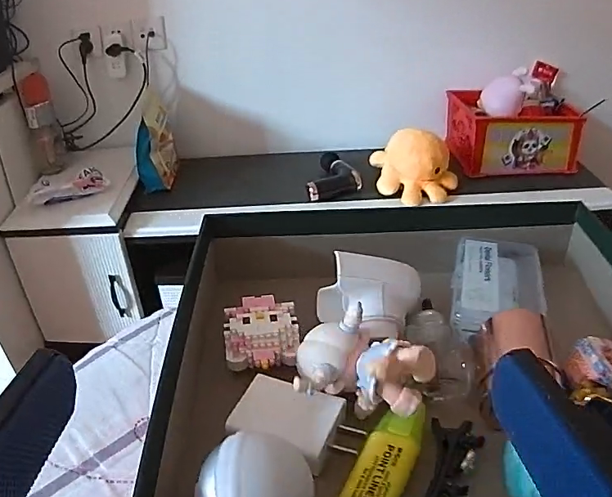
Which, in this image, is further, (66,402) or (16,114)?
(16,114)

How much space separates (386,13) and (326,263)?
3.360ft

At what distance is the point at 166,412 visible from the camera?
210mm

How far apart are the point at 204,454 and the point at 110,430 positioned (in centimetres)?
6.4

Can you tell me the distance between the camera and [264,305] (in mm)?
306

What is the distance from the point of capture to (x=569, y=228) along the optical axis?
350 millimetres

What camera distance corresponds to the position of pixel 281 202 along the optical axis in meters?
1.10

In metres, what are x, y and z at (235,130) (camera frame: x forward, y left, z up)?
(1.303, 0.187, 0.313)

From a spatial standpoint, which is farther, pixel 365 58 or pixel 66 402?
pixel 365 58

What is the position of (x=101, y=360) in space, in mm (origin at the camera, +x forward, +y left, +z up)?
(297, 129, -74)

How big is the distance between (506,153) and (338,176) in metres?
0.43

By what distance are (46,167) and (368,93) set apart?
866mm

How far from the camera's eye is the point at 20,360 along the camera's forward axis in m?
1.05

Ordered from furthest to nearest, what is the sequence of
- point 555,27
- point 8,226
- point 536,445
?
point 555,27, point 8,226, point 536,445

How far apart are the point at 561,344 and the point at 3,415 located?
12.28 inches

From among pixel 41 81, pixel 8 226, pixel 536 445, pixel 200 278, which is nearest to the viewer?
pixel 536 445

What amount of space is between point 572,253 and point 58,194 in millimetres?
1055

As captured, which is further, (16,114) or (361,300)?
(16,114)

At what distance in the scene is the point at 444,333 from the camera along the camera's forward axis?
283mm

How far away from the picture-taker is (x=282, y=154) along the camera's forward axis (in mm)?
1324

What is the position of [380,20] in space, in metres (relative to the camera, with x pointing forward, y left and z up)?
(1.169, -0.195, 0.572)

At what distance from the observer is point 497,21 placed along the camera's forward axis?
46.61 inches

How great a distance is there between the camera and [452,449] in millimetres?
225
